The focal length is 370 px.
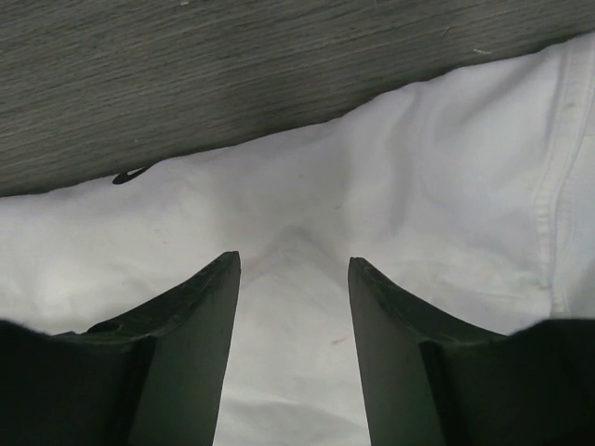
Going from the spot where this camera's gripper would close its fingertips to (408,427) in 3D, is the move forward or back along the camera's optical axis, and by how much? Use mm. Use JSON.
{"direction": "back", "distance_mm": 74}

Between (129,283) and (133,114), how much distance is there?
97mm

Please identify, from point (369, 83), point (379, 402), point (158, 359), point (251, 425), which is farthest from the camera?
point (251, 425)

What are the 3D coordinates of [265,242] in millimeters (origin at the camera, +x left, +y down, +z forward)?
(19, 11, 204)

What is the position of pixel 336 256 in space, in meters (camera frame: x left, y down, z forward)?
(-0.021, 0.019, 0.205)

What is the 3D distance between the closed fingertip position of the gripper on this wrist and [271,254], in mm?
58

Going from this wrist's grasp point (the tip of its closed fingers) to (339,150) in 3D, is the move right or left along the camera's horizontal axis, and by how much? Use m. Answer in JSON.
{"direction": "right", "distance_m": 0.024}

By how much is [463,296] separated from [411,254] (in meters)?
0.04

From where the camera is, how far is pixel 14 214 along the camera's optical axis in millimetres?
204

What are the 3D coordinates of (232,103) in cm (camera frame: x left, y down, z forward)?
(3.4, -6.2, 18.8)

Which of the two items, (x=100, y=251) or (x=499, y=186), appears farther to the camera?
(x=100, y=251)

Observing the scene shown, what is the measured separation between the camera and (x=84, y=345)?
0.04 meters

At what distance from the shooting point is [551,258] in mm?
192

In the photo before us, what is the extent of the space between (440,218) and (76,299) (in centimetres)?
21.5

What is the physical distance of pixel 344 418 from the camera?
0.24m

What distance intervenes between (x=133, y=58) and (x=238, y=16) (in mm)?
60

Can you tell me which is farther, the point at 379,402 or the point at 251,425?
the point at 251,425

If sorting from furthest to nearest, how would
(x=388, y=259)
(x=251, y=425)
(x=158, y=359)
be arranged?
(x=251, y=425) → (x=388, y=259) → (x=158, y=359)

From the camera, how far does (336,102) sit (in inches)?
7.17

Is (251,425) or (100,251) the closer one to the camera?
(100,251)

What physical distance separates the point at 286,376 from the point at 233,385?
36 millimetres

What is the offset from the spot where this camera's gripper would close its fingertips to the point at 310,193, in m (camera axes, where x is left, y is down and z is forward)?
(-0.009, -0.033, 0.047)

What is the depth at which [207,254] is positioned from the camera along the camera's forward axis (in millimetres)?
206

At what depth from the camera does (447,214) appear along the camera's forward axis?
0.612ft

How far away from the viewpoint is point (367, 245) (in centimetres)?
20.0

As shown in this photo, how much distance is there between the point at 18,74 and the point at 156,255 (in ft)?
0.41

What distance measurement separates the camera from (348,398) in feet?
0.75
